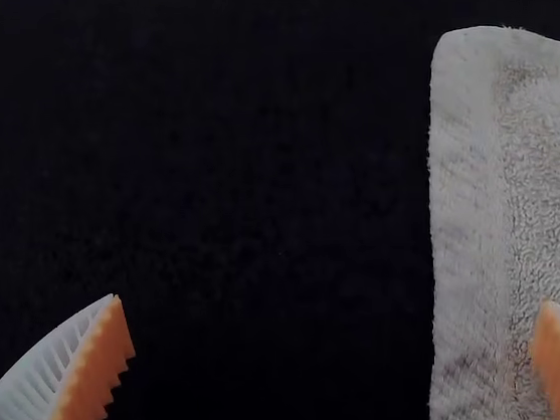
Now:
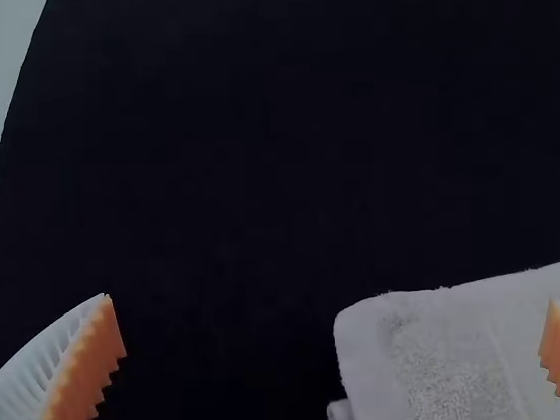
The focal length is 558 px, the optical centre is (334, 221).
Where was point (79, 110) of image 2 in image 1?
[34, 87]
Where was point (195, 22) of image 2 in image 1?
out of view
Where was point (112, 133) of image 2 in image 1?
[68, 142]
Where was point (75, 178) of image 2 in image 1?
out of view
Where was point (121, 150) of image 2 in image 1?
[74, 184]
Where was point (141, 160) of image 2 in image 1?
[103, 215]
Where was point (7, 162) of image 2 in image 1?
out of view
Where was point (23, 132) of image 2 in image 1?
out of view
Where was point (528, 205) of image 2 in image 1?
out of view
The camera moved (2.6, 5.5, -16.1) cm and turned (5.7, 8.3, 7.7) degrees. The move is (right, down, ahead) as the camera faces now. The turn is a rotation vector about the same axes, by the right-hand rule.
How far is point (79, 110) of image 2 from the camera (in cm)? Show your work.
Same point in image 1: (34, 87)
Lens distortion: too large to triangulate
Depth by eye ~ 31.5 cm
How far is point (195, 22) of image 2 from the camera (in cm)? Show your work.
Same point in image 1: out of view, so can't triangulate
Depth by eye ~ 35.9 cm
